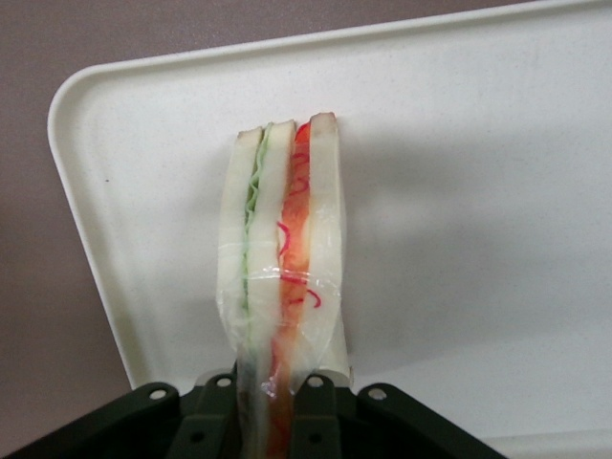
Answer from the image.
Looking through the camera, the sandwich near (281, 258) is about 13.2cm away.
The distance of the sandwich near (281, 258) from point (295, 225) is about 1.4cm.
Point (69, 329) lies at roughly 22.4cm from the camera.
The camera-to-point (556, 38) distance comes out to 16.7cm.
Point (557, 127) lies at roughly 17.8cm from the camera.
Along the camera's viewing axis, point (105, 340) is 22.5cm out.
